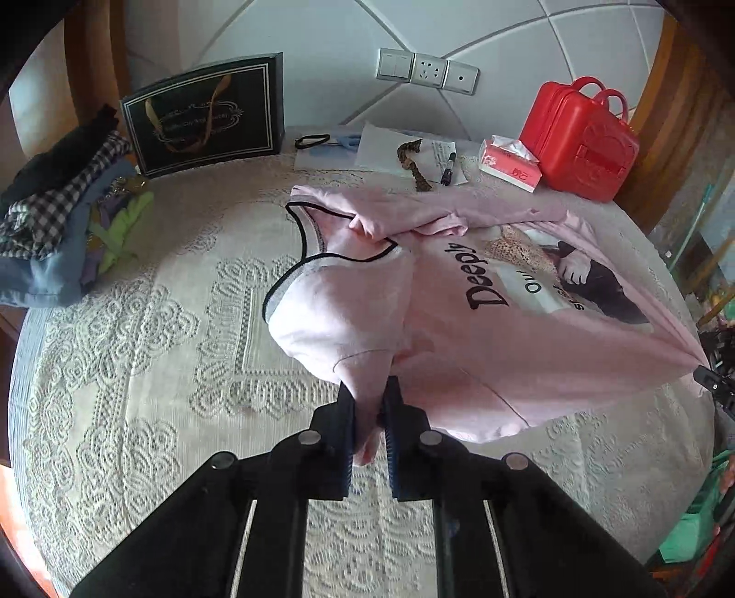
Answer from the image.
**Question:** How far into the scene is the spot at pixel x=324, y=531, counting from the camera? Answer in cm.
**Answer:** 16.1 cm

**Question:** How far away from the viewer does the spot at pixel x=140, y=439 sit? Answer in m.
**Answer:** 0.171 m

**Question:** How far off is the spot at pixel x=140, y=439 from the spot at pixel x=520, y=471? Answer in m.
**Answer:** 0.278 m

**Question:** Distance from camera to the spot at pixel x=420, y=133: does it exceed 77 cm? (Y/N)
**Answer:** N

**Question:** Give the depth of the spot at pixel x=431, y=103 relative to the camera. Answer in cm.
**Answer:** 56.6 cm

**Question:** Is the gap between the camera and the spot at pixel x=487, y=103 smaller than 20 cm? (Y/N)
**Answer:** N

